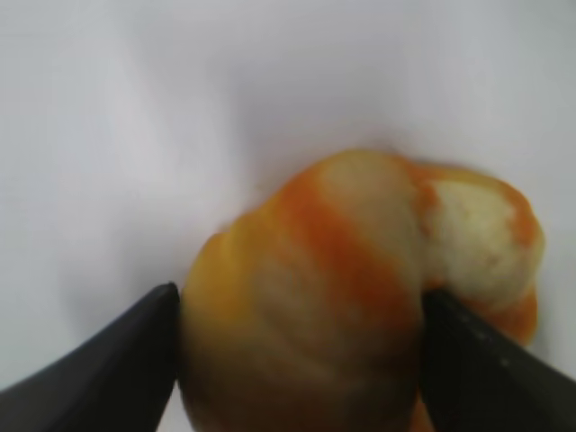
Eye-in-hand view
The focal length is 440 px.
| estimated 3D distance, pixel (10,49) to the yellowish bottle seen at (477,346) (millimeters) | no yellowish bottle in view |
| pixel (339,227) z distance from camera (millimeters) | 101 |
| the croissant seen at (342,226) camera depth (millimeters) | 101 |
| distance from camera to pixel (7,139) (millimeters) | 116 |
